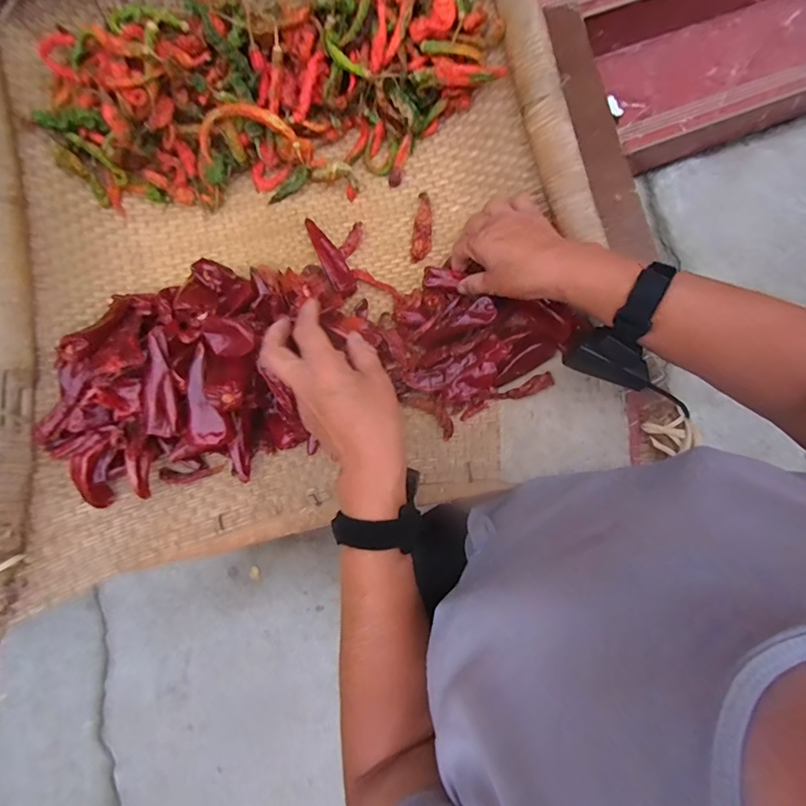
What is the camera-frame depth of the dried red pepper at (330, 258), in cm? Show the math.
Opposite edges: (307, 218), (349, 296)
True span across the view ≈ 10.0 cm
Span in the image = √((349 - 307)² + (296 - 218)²) = 89 px
Focal length ≈ 460 px
Distance = focal length × true span / span in the image = 460 × 10.0 / 89 = 51.7 cm
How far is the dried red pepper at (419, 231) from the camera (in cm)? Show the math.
Opposite edges: (425, 192), (419, 261)
True span across the view ≈ 8.1 cm
Span in the image = √((425 - 419)² + (261 - 192)²) = 69 px
Distance = focal length × true span / span in the image = 460 × 8.1 / 69 = 54.0 cm
